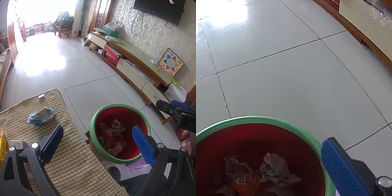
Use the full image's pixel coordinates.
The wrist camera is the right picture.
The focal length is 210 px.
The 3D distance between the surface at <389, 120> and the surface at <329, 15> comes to 78 cm.
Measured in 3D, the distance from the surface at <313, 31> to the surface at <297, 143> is 95 cm.
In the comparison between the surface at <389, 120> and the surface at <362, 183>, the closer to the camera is the surface at <362, 183>.
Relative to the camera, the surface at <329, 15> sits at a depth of 127 cm.
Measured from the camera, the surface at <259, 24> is 121 cm away.
